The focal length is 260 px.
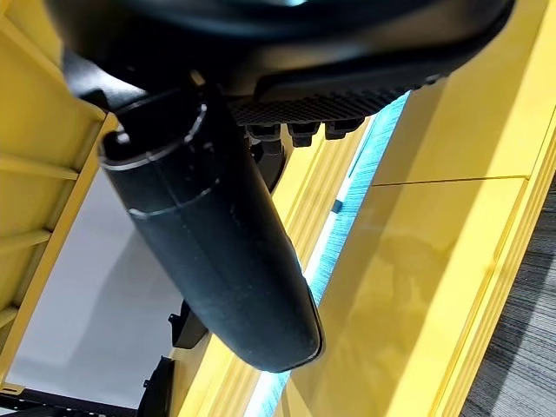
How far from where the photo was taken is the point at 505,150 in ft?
1.62

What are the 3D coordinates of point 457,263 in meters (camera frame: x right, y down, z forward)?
(0.328, 0.087, 0.478)

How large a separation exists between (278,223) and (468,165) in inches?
25.05

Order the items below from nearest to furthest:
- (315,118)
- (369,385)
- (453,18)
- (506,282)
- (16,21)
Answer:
(453,18), (315,118), (16,21), (506,282), (369,385)

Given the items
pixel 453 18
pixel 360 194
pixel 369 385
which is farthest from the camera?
pixel 360 194

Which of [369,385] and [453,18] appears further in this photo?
[369,385]

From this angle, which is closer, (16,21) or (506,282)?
(16,21)

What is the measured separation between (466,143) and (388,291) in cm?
37.0

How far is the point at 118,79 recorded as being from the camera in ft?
0.16

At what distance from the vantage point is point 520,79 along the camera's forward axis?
1.740ft

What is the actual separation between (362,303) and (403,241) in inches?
7.15

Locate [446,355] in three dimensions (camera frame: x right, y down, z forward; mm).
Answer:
(274, 226, 422)

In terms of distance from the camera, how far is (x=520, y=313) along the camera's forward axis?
55.0 cm

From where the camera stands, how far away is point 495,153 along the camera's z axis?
0.51 meters

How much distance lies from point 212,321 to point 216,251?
0.03 m

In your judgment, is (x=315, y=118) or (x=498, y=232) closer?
(x=315, y=118)

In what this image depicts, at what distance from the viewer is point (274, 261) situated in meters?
0.07

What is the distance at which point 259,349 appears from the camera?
0.268 feet

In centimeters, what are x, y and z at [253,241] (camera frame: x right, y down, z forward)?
(-0.6, 0.6, 6.4)

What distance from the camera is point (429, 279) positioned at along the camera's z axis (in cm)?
51.2

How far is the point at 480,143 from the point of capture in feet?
1.80

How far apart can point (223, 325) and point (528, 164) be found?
591 millimetres

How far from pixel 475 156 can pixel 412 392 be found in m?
0.47
